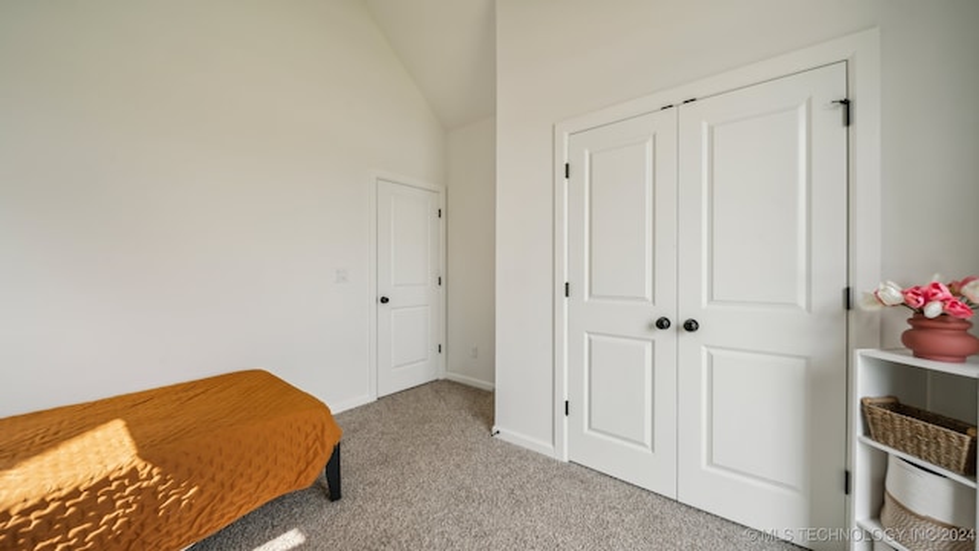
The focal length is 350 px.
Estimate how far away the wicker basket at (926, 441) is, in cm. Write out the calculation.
Endpoints: (861, 413), (976, 453)
Actual size ~ 38.5 cm
Size in the image = sqrt((976 - 861)**2 + (453 - 413)**2) = 122 px
Depth = focal length * actual size / size in the image = 350 * 38.5 / 122 = 110.5 cm
